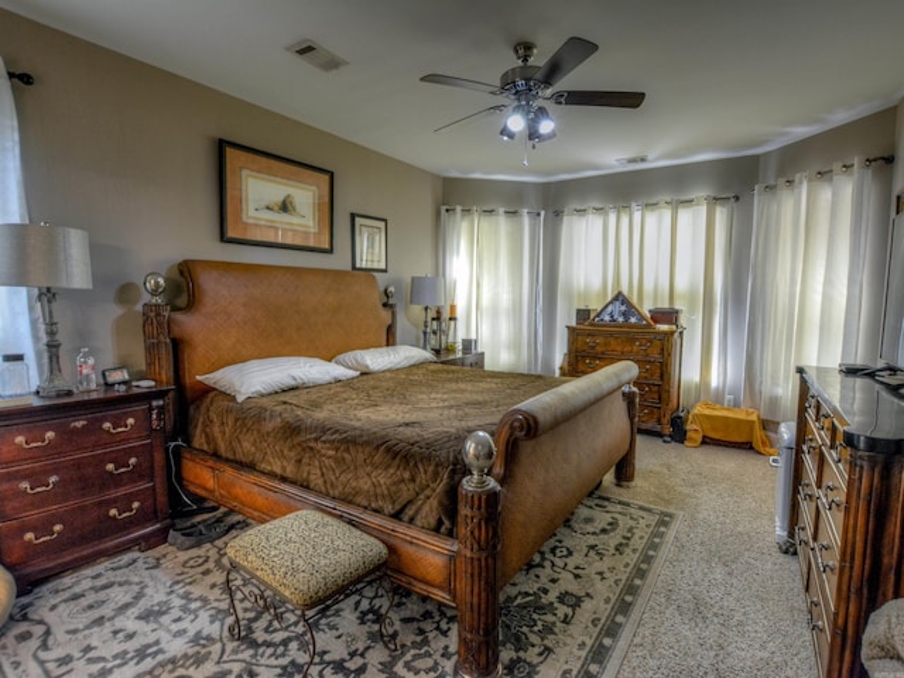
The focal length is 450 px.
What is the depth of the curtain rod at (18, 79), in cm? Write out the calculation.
Endpoints: (8, 77), (34, 80)
Actual size ≈ 13.4 cm
Size in pixels = √((34 − 8)² + (80 − 77)²) = 26 px
Distance = focal length × actual size ÷ size in pixels = 450 × 13.4 ÷ 26 = 231.9 cm
